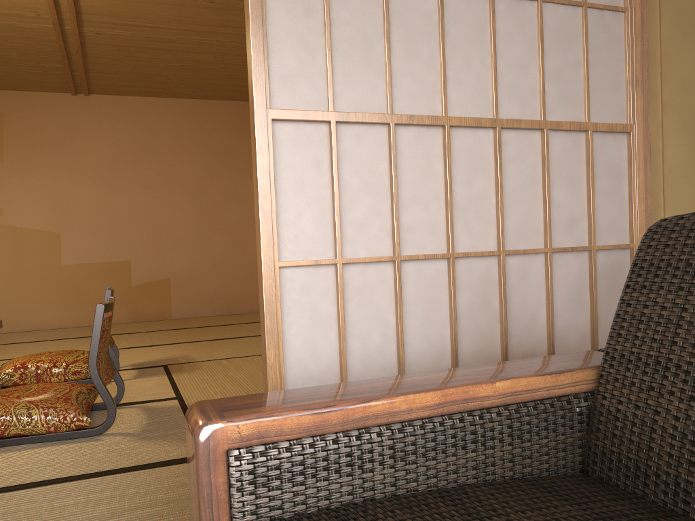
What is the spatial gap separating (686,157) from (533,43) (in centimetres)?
183

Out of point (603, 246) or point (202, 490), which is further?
point (603, 246)

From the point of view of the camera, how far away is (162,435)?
246 centimetres

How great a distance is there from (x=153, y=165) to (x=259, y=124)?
5.99 metres

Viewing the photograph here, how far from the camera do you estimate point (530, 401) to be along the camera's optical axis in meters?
0.92

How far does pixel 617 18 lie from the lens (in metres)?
3.41

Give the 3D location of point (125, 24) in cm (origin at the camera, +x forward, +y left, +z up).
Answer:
(457, 169, 189)

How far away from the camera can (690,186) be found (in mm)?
1653

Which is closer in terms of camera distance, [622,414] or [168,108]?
[622,414]

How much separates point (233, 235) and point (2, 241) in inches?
94.1

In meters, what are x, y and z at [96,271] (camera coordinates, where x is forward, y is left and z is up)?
(6.55, 2.74, 0.02)

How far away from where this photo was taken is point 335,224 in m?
1.23

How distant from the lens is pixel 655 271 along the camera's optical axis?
89 centimetres

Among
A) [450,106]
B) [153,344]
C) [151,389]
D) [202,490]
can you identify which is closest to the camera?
[202,490]

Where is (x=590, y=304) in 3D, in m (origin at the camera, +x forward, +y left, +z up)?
(1.49, -0.60, -0.08)

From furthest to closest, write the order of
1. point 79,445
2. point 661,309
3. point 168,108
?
point 168,108 > point 79,445 > point 661,309

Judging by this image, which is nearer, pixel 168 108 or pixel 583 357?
pixel 583 357

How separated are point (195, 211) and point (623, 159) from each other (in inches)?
190

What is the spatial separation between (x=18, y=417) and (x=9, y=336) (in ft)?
13.5

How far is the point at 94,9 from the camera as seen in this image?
14.0ft

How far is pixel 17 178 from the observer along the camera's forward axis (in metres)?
6.26

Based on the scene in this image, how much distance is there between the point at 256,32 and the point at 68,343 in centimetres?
480

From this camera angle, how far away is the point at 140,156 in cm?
668
